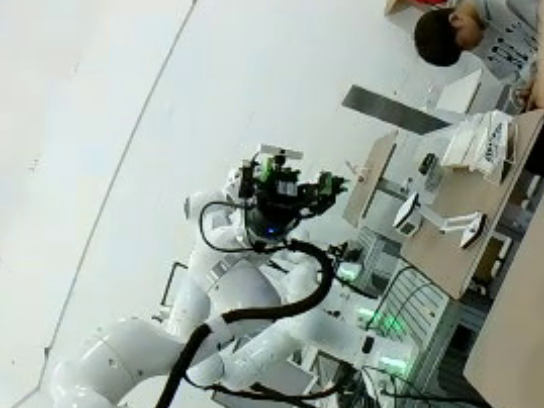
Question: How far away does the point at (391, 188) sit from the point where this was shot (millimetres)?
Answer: That's 4343 millimetres.

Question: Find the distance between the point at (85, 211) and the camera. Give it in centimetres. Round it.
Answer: Roughly 489 centimetres.

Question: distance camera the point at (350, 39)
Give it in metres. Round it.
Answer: Close to 4.75 metres.

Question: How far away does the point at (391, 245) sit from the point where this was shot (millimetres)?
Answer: Its depth is about 4382 millimetres.

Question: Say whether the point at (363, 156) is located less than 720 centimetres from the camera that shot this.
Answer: Yes.

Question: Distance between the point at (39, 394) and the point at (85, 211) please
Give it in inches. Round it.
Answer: My estimate is 56 inches.

